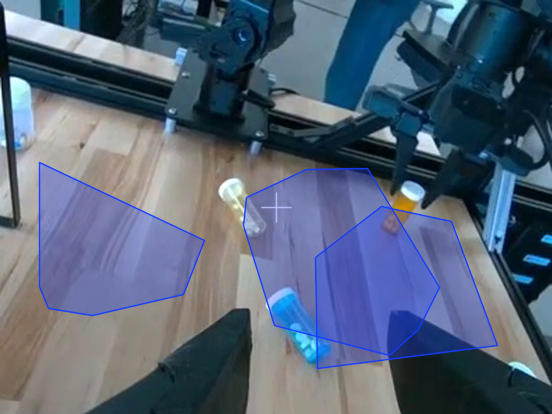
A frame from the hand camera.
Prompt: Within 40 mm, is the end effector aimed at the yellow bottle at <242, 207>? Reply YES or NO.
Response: NO

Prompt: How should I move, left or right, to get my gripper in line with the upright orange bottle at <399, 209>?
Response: right

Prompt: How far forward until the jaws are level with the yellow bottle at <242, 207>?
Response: 360 mm

